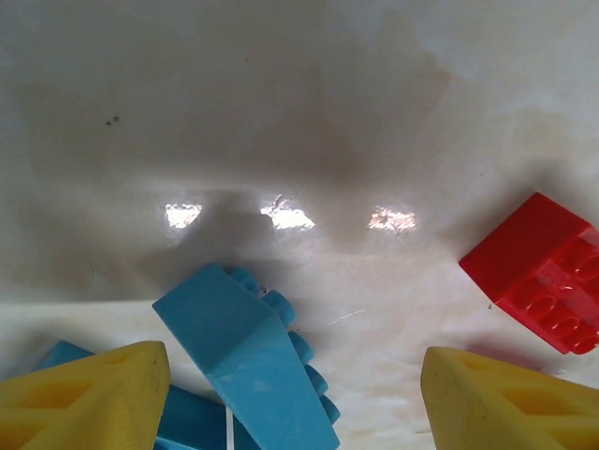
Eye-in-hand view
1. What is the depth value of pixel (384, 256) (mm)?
113 mm
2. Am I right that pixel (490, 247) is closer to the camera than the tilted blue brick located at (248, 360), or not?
No
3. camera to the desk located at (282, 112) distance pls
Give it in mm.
84 mm
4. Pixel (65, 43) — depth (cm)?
7.0 cm
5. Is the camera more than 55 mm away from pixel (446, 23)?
Yes
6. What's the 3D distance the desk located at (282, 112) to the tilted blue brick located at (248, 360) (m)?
0.055 m
